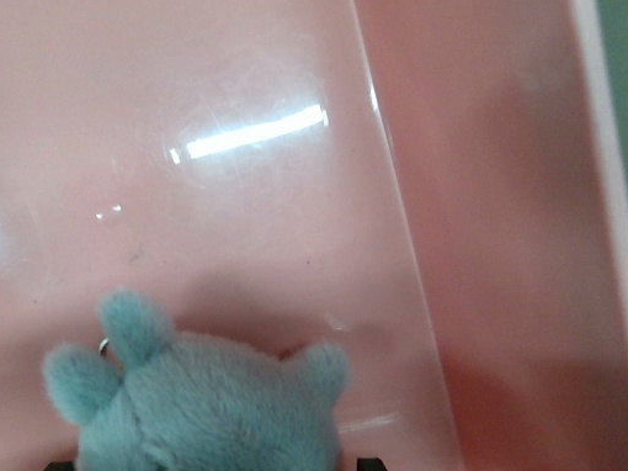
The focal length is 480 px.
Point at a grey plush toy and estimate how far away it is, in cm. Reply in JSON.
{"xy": [211, 448], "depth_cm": 13.1}
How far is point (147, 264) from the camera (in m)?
0.187
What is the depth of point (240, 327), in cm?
19.0
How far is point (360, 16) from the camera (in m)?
0.167
